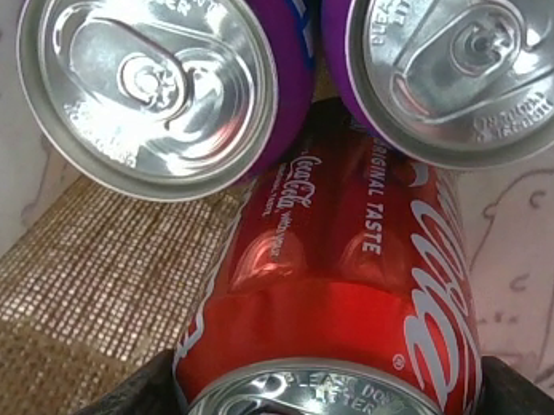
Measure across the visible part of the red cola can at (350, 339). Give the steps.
Physical size ≈ 5.7 cm
Opposite edges: (214, 277), (478, 398)
Size in pixels = √((478 − 214)² + (398 − 277)²) = 290 px
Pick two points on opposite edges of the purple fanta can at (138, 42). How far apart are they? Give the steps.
Physical size ≈ 5.8 cm
Opposite edges: (24, 4), (311, 100)
Size in pixels = √((311 − 24)² + (100 − 4)²) = 303 px
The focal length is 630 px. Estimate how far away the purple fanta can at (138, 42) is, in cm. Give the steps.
Depth = focal length × physical size ÷ size in pixels = 630 × 5.8 ÷ 303 = 12.1 cm
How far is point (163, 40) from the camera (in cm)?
12.3
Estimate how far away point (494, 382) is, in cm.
12.0
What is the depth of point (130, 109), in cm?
13.0
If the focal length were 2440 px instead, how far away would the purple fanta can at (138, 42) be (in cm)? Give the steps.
Depth = focal length × physical size ÷ size in pixels = 2440 × 5.8 ÷ 303 = 46.7 cm
